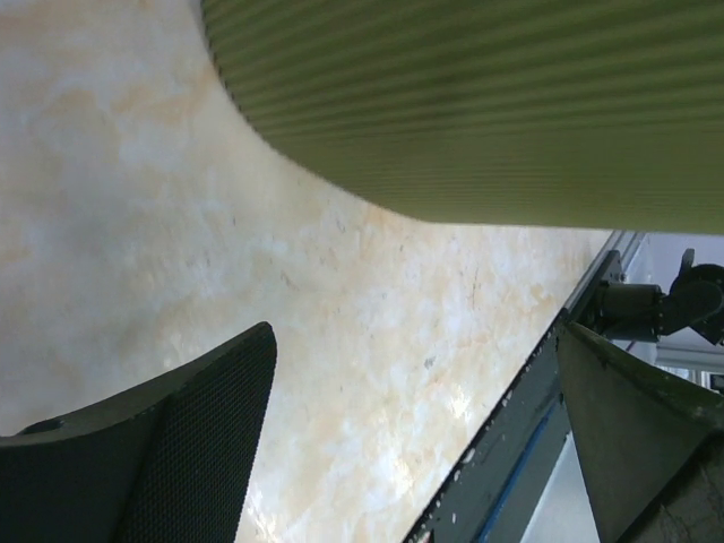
1. In three-dimensional space, how far apart are point [345, 221] and point [709, 106]?
0.157 m
2. What's the camera's distance to point [216, 471]?
0.109 m
3. Which one is more in the foreground, point [304, 214] or point [658, 489]?
Point [658, 489]
4. Tell me which of point [709, 106] and point [101, 295] is more distant from the lens.
Point [101, 295]
